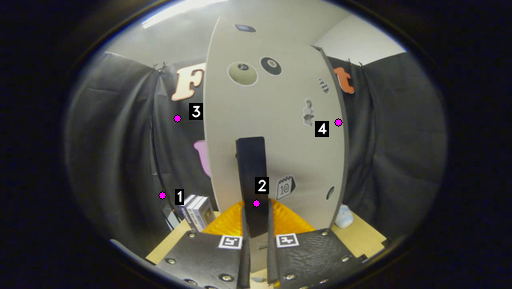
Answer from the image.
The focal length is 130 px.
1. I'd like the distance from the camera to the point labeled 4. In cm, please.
28.7cm
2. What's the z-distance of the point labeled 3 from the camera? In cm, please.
70.6cm
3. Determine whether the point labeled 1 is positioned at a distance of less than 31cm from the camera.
no
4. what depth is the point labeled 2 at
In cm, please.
13.8cm
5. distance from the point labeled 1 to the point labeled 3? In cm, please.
63.1cm
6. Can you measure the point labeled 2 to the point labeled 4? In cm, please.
29.8cm
